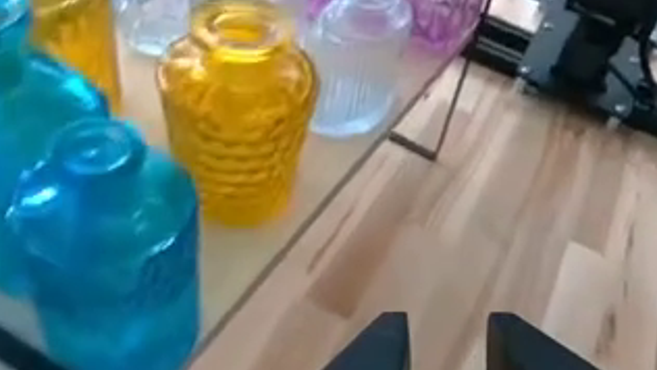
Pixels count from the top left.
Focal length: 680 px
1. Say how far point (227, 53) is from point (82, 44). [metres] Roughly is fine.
0.09 metres
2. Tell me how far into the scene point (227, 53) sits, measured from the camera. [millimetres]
297 millimetres
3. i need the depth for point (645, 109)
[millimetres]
690 millimetres
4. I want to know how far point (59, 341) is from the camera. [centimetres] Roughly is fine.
26 centimetres
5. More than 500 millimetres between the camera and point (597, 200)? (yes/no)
Yes
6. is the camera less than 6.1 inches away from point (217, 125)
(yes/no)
No
